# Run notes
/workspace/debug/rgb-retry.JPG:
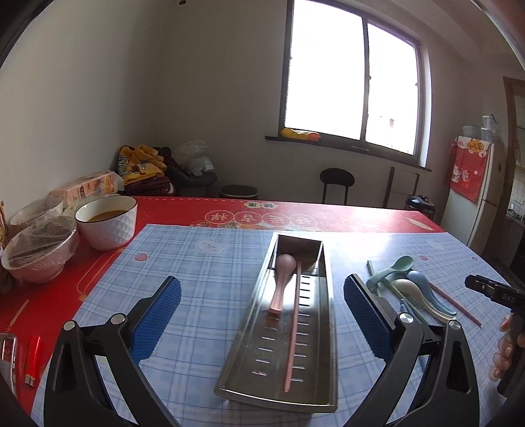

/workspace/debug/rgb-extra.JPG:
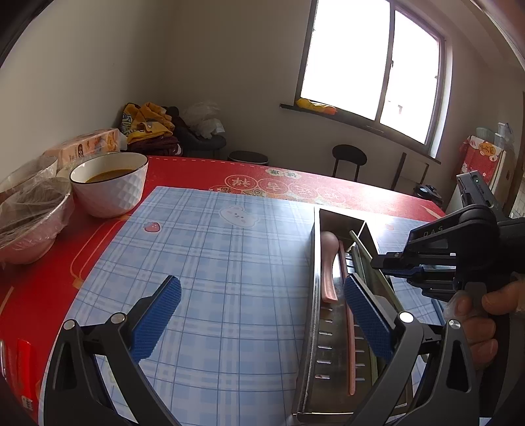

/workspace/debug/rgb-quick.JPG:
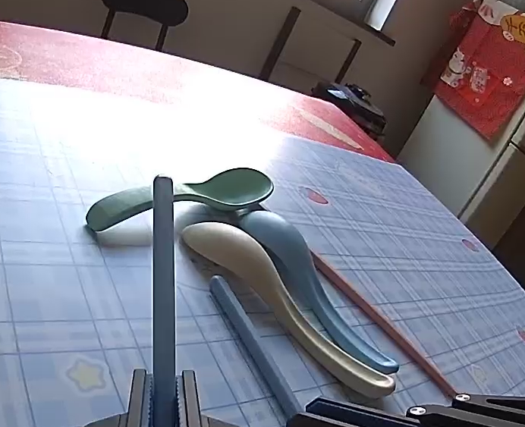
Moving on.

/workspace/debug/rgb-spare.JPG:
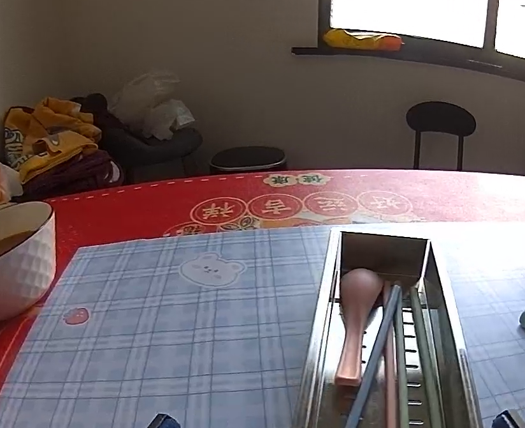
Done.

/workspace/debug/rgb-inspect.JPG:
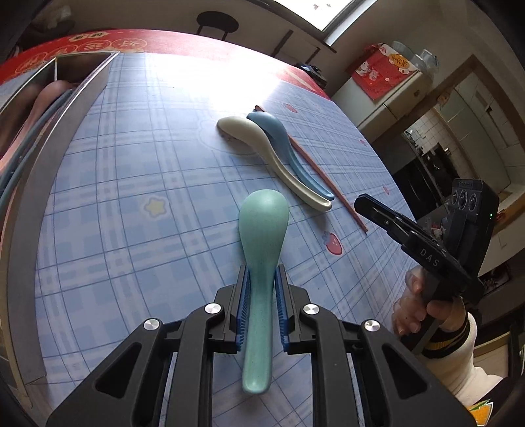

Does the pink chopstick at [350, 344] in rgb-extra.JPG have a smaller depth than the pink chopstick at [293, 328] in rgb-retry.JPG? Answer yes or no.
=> yes
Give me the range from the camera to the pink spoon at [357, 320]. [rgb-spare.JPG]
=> ~279 millimeters
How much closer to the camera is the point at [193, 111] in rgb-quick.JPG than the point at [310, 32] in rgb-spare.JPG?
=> 724 millimeters
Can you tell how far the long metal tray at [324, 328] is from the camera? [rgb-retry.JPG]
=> ~195 millimeters
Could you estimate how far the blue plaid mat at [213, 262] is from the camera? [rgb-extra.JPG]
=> ~231 millimeters
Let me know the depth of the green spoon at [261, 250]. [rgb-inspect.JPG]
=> ~126 millimeters
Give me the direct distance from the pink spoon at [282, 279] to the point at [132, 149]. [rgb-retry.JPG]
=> ~977 millimeters
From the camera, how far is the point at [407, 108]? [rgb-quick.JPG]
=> ~2070 millimeters
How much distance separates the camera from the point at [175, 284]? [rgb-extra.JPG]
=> ~99 millimeters
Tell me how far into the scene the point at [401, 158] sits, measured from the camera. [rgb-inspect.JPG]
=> ~2660 millimeters
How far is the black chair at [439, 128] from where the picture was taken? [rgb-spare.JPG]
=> ~1230 millimeters
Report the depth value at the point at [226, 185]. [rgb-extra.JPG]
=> ~418 millimeters
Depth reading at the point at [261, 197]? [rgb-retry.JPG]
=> ~1372 millimeters
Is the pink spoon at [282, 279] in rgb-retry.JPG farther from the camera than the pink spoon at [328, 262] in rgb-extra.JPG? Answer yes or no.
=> yes
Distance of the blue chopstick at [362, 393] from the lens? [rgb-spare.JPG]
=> ~217 millimeters
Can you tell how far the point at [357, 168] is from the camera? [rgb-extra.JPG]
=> ~1215 millimeters
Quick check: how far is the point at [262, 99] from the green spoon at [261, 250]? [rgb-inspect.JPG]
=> ~252 millimeters
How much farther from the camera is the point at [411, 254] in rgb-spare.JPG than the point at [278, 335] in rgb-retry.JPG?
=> 127 millimeters
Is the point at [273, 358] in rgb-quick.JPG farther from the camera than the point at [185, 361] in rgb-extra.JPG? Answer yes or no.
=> yes
